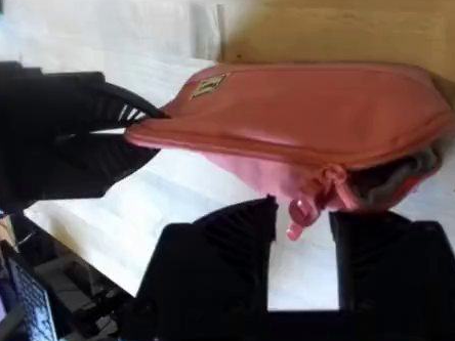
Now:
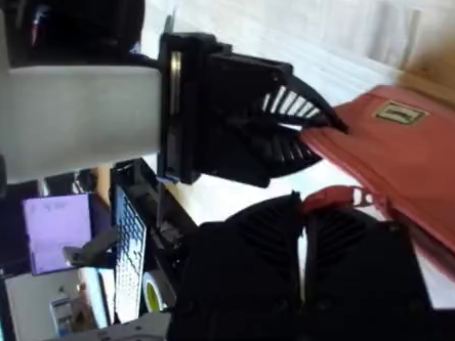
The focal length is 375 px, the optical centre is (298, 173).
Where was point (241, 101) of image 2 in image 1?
[48, 118]
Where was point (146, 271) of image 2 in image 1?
[60, 338]
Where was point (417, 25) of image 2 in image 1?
[224, 18]
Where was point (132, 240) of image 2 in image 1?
[37, 309]
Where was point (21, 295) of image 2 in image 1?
out of view
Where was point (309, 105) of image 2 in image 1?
[125, 106]
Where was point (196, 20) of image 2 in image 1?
[43, 62]
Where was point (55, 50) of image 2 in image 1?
out of view
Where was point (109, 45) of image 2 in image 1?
out of view
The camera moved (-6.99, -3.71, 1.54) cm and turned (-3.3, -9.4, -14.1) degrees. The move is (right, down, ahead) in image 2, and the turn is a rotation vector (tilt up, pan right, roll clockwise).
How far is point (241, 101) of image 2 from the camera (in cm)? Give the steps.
In image 1: (48, 118)
Lens distortion: small
With the camera's turn undone = (48, 118) rotated by (3.3, 9.4, 14.1) degrees = (147, 53)
Disparity in x = 147 − 241 = -94 px
Pixels from centre = 147 − 298 = -151 px
Depth = (focal length × move right − pixels from centre × move ahead) / disparity = (375 × (-6.99) − (-151) × 1.54) / (-94) = (-2621.25 − (-232.54)) / (-94) = -2388.71 / (-94) = 25.4 cm
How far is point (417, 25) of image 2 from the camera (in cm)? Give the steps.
In image 1: (224, 18)
Lens distortion: small
With the camera's turn undone = (224, 18) rotated by (3.3, 9.4, 14.1) degrees = (328, -12)
Disparity in x = 328 − 417 = -89 px
Pixels from centre = 328 − 298 = 30 px
Depth = (focal length × move right − pixels from centre × move ahead) / disparity = (375 × (-6.99) − 30 × 1.54) / (-89) = (-2621.25 − 46.2) / (-89) = -2667.45 / (-89) = 30.0 cm
